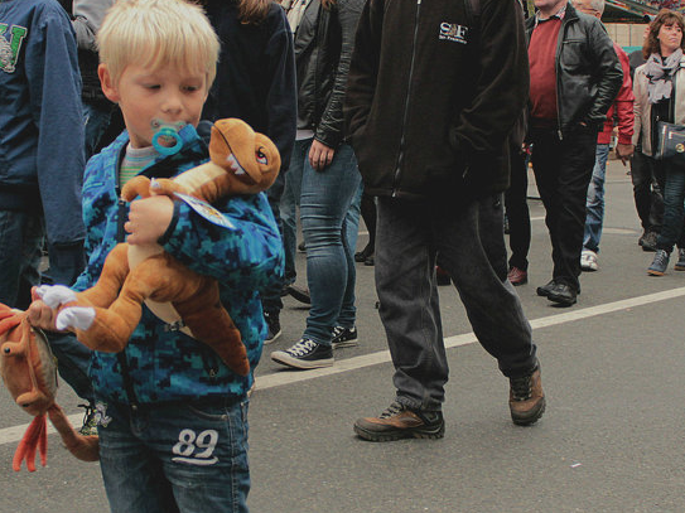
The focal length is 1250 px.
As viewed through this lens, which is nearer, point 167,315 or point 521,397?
point 167,315

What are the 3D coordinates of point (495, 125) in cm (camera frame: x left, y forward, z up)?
(-52, 429, 45)

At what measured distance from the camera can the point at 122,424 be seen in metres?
2.42

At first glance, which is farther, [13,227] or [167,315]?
[13,227]

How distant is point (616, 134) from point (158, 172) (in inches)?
334

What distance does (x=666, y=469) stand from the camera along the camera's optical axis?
4.11m

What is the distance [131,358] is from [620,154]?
7.66 metres

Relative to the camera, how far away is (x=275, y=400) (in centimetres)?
494

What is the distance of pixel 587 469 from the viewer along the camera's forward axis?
412 centimetres

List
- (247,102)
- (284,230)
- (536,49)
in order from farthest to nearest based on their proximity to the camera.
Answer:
(536,49), (284,230), (247,102)

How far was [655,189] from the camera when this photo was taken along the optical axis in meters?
10.0

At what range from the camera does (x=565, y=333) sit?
255 inches

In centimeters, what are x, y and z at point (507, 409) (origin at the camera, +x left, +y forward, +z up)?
(-66, 493, -61)

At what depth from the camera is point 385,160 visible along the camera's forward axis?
445 centimetres

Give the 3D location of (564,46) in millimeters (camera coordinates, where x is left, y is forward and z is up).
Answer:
(-1390, 7806, 1317)

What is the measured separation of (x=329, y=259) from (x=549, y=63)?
9.30 feet

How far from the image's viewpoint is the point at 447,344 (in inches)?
241

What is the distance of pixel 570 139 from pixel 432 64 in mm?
3501

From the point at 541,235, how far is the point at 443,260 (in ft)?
21.4

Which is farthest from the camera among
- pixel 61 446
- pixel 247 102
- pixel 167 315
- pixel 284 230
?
pixel 284 230

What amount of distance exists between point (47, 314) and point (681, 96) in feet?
24.7

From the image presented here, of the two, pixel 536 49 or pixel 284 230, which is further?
pixel 536 49

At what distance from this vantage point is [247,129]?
2230mm
